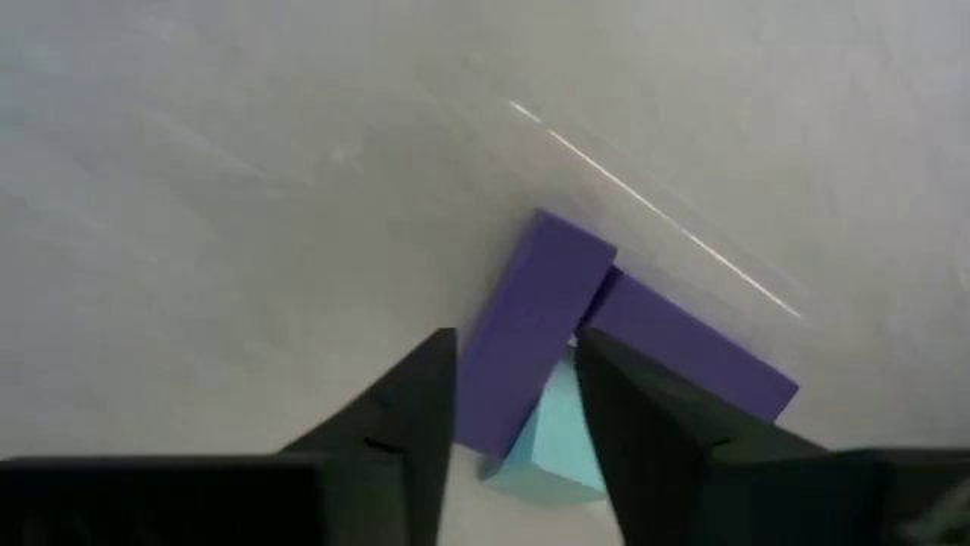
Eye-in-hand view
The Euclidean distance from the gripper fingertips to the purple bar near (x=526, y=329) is 1.5 in.
